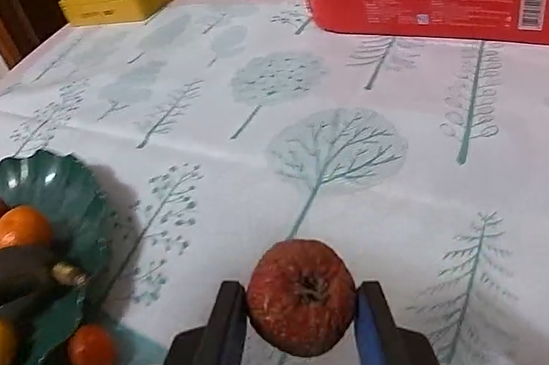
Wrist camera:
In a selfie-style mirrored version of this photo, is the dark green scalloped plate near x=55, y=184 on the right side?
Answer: yes
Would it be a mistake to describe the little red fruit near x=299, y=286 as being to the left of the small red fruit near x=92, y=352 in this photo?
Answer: yes
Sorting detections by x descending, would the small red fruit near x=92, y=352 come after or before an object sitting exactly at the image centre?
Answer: after
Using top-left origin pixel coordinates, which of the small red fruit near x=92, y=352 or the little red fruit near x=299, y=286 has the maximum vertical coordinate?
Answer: the small red fruit
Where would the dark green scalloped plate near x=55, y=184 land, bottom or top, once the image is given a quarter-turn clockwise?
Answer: top
